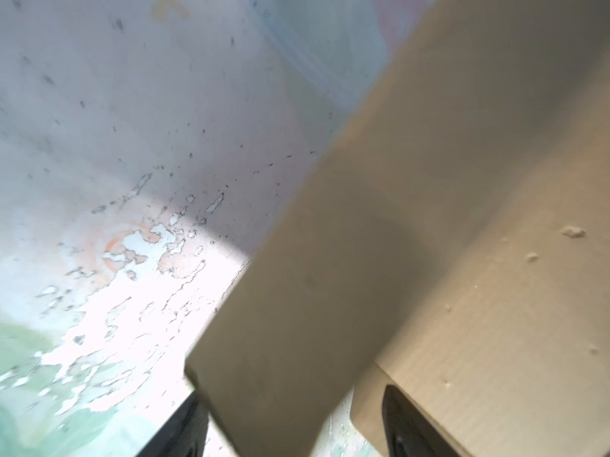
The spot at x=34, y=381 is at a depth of twelve centimetres.
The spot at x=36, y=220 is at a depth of twelve centimetres.
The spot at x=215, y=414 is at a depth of eleven centimetres.
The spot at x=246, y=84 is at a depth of eighteen centimetres.
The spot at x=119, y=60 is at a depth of fourteen centimetres.
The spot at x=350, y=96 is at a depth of twenty-four centimetres.
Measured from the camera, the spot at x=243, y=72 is eighteen centimetres away.
